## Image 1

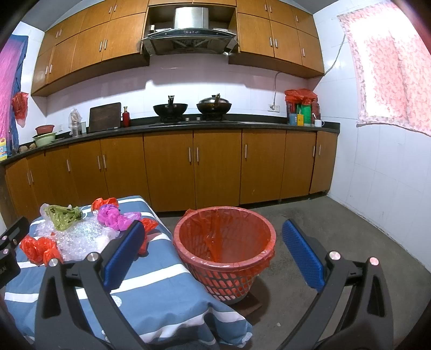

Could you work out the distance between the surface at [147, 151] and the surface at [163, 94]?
I'd say 0.77 metres.
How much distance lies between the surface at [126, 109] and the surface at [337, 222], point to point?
My estimate is 2.31 metres.
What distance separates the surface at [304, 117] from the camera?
About 1.63 metres.
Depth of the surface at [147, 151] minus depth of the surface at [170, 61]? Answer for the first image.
Looks like -0.28 metres.
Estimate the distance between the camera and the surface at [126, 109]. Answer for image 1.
Estimated at 1.44 metres.
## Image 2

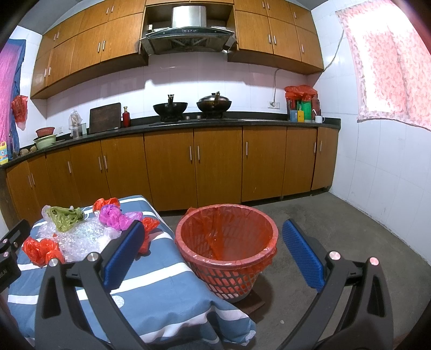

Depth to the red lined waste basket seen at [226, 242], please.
It's about 0.58 metres away.
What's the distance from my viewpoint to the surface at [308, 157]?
The camera is 1.41 metres from the surface at [308, 157].
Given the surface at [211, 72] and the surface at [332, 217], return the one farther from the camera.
The surface at [211, 72] is deeper.
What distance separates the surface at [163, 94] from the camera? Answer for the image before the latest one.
1.54 metres.
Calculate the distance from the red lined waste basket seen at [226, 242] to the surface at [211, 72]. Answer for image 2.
Roughly 1.69 metres.
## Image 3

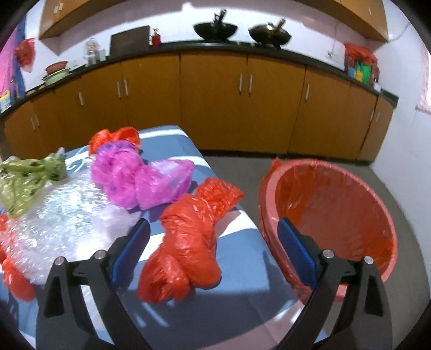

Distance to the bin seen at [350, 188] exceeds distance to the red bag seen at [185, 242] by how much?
by 0.16 metres
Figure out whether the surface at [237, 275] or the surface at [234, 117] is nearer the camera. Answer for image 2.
The surface at [237, 275], it seems.
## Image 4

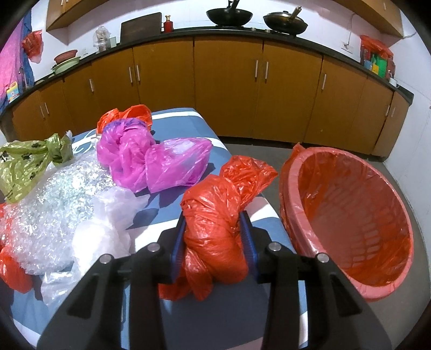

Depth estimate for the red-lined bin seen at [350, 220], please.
0.28 metres, roughly.
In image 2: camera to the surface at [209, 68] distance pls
Roughly 1.53 metres from the viewpoint.
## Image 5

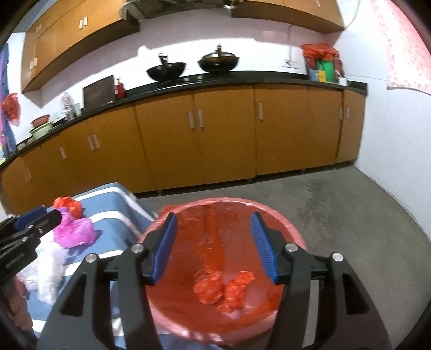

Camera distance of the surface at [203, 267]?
It's 0.38 metres away.
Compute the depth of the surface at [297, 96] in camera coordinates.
Looks like 0.92 metres.
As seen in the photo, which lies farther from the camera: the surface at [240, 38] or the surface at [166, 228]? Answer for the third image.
The surface at [240, 38] lies farther out.
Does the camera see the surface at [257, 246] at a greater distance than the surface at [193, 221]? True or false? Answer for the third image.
true
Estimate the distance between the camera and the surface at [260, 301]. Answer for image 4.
It's roughly 0.10 metres from the lens.
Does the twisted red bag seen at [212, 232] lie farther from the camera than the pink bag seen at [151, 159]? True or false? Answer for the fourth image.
false
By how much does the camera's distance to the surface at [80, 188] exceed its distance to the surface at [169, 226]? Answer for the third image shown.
The surface at [80, 188] sits 0.05 metres further back.
